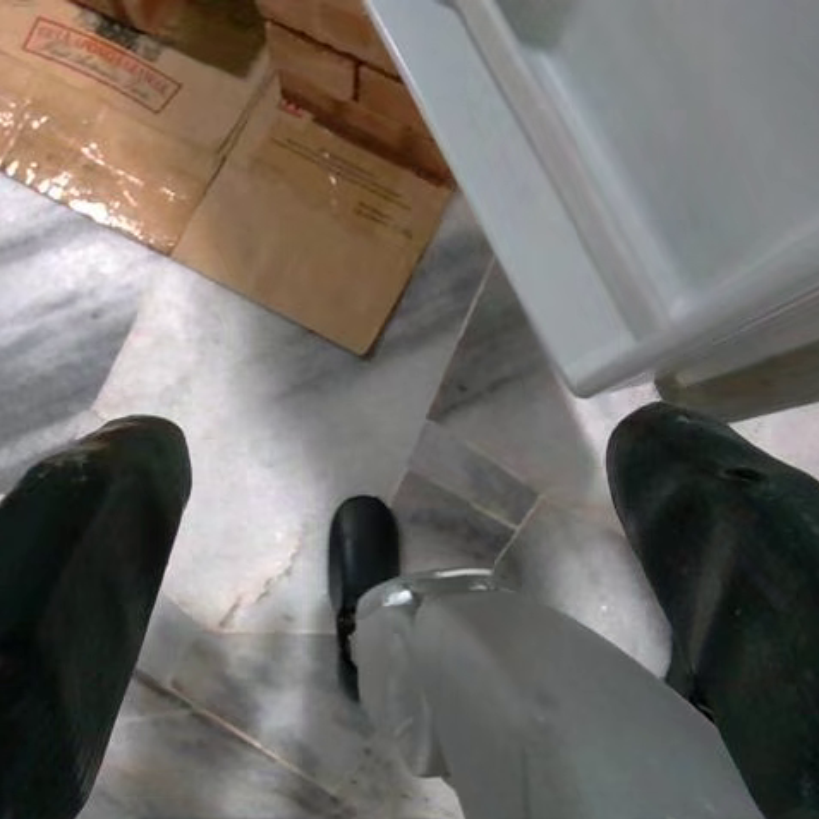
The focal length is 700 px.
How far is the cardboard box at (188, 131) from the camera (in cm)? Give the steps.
True size ≈ 19.8 cm
Edges: (135, 236), (220, 69)
Apparent size = √((220 - 135)² + (236 - 69)²) = 187 px
Distance = focal length × true size / apparent size = 700 × 19.8 / 187 = 74.1 cm
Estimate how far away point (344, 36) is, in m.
0.56
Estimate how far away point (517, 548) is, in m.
0.67
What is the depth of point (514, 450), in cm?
68.0
